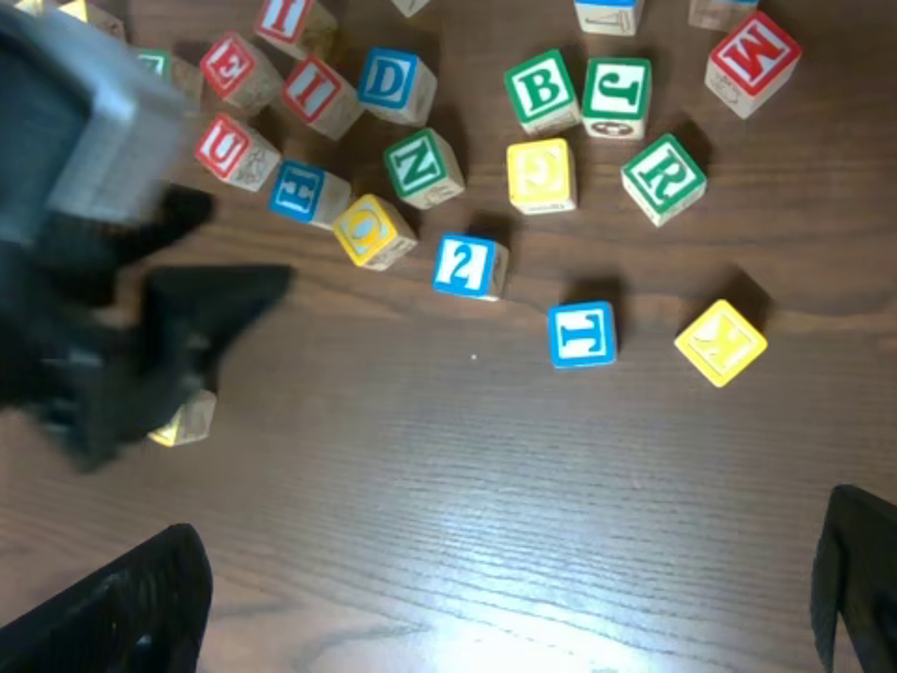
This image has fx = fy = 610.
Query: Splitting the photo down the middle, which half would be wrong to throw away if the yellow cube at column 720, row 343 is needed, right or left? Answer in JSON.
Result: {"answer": "right"}
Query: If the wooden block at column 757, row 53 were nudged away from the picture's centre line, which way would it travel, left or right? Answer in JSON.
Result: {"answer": "right"}
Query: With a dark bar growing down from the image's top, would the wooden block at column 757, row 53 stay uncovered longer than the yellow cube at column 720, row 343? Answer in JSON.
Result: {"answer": "no"}
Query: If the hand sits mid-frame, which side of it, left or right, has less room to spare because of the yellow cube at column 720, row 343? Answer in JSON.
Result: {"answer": "right"}
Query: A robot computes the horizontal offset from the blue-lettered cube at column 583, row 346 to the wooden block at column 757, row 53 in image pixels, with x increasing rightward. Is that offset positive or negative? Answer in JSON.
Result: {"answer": "positive"}
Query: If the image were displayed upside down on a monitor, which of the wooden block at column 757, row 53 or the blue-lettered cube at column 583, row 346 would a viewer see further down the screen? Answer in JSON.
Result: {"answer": "the wooden block"}
